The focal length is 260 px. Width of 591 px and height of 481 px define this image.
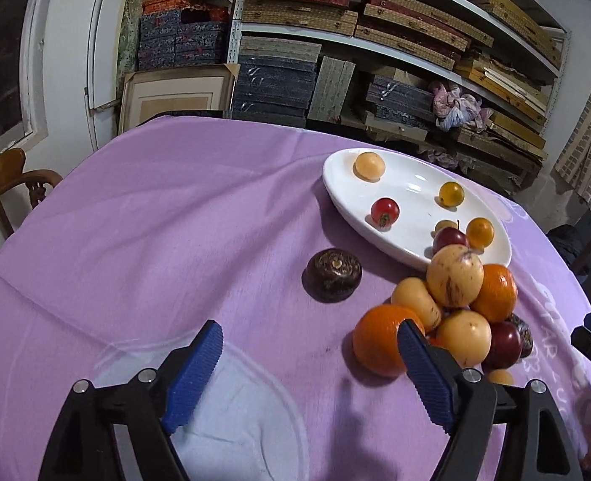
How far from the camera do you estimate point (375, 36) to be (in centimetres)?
90.3

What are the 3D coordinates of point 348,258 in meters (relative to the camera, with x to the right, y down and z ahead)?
(0.042, 0.014, 0.202)

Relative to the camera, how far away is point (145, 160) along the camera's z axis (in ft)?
1.09

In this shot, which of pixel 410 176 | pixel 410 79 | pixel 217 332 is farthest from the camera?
pixel 410 79

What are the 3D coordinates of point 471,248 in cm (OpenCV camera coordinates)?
(21.4, 0.8, 26.4)

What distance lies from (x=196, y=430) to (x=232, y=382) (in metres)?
0.04

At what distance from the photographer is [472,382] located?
5.9 centimetres

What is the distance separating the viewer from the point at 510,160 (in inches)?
42.34

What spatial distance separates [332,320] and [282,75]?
4.197 feet

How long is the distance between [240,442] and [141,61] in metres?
1.70

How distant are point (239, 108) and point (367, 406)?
4.551 ft

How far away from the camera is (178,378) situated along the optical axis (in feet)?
0.23

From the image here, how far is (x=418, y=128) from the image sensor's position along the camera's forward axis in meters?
1.18

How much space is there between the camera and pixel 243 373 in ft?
0.46

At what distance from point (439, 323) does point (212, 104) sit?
4.200ft

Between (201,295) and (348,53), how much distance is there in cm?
141.2

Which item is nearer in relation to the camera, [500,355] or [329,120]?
[500,355]

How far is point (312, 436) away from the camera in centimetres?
11.8

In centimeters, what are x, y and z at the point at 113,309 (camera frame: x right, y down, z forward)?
(-13.8, 4.9, 15.6)

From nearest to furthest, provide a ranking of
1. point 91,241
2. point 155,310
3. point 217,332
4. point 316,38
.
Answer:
1. point 217,332
2. point 155,310
3. point 91,241
4. point 316,38

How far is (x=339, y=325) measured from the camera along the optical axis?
0.18 m

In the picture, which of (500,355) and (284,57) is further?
(284,57)

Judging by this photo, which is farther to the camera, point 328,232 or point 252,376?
point 328,232
